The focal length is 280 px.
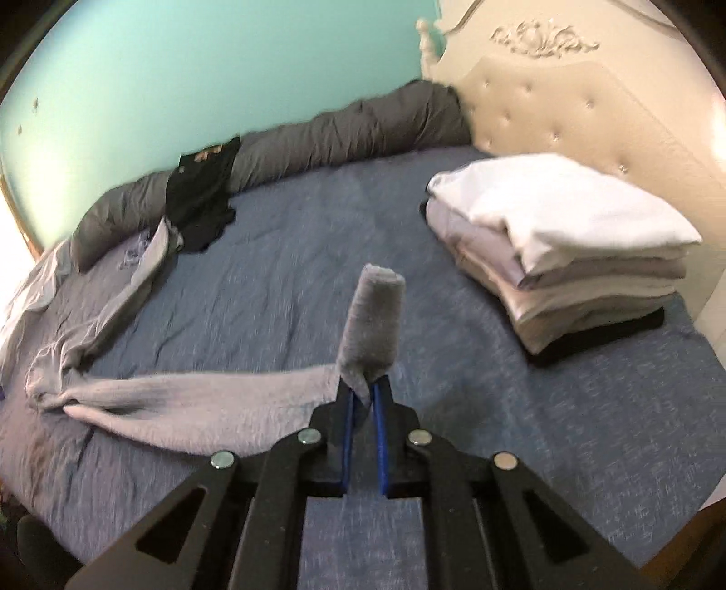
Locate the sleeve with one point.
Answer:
[204,400]

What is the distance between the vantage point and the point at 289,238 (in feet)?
1.79

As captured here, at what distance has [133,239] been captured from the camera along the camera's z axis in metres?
0.80

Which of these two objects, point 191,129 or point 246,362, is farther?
point 191,129

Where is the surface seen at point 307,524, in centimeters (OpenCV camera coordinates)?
(-4.7, 18.3, 18.6)

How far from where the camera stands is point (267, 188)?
0.82 m

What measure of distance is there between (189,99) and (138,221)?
59.3 cm

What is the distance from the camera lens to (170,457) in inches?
9.74

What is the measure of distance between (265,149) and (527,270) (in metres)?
0.94

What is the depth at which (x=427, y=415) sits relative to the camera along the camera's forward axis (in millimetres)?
241

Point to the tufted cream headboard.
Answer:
[566,105]

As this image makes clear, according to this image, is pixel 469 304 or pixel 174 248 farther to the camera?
pixel 174 248

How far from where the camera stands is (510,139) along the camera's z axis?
573 mm

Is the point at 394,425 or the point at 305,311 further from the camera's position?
the point at 305,311

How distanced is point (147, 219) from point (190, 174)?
0.24m

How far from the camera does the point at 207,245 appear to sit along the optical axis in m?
0.61

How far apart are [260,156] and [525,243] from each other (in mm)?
920

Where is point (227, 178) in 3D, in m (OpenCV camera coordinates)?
(-0.457, -0.449, 0.791)

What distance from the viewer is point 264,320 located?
0.39m
